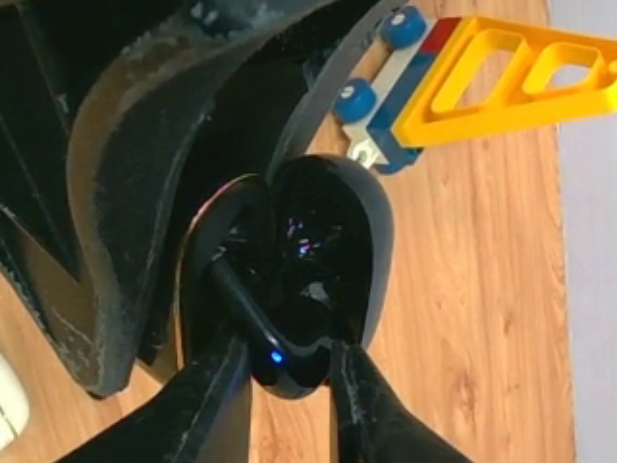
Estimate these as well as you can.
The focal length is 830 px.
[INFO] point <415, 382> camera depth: 60 cm.
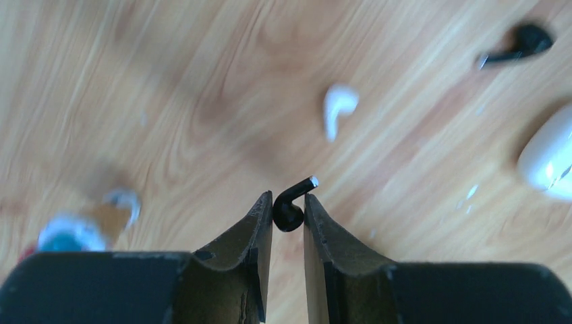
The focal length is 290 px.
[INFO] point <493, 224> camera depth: 20 cm.
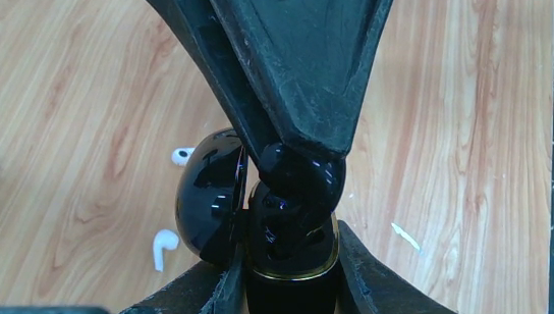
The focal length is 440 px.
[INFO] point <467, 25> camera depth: 42 cm.
